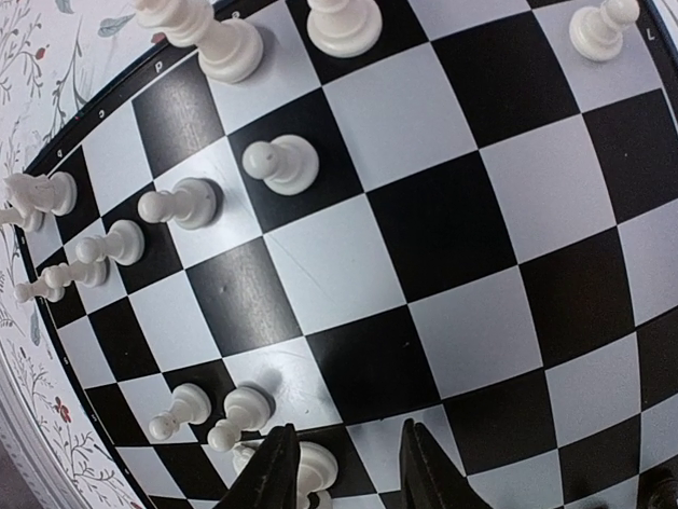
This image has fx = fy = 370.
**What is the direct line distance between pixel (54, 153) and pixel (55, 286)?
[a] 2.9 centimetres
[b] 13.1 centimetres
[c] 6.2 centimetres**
c

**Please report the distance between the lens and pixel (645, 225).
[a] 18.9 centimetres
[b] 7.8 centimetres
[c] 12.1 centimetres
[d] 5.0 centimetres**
b

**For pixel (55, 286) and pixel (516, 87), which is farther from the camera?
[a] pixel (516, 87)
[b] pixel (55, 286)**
b

